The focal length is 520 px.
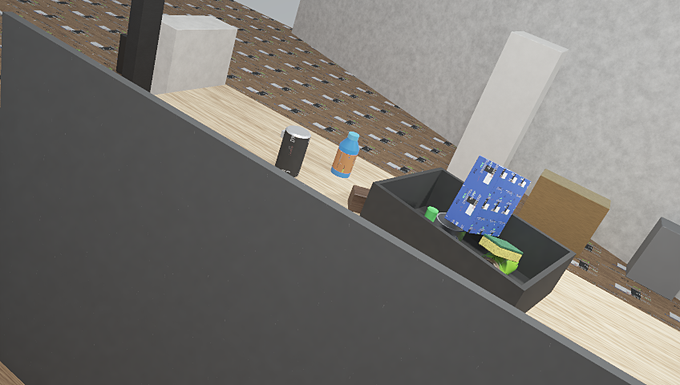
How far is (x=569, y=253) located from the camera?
1.20 metres

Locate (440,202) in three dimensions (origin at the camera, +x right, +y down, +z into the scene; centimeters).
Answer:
(27.2, 2.7, 141.6)

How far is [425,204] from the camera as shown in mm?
1445

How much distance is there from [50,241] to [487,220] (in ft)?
3.26

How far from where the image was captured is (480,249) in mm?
1331

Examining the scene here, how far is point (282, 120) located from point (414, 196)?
537 mm

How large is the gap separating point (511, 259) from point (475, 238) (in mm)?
209

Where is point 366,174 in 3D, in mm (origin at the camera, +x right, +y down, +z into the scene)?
(78, -52, 1514)

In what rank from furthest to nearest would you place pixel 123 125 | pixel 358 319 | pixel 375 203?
pixel 375 203, pixel 123 125, pixel 358 319

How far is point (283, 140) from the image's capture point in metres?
1.31

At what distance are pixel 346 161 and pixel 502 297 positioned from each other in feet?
1.89

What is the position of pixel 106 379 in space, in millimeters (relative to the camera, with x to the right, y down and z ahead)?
(-558, 447, 1248)

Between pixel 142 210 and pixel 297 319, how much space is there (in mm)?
380

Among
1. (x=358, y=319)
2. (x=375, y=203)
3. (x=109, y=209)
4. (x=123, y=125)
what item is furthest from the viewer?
(x=375, y=203)

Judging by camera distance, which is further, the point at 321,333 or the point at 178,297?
the point at 178,297

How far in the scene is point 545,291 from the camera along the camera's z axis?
1188 mm

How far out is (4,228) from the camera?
128.8 cm

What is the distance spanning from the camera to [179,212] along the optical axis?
96.7 centimetres

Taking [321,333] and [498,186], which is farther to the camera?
[498,186]

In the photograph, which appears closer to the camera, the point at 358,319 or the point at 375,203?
the point at 358,319

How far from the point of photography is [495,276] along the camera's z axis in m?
1.02

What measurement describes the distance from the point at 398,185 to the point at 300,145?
26.2 cm

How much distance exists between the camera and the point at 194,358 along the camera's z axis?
106.2 centimetres
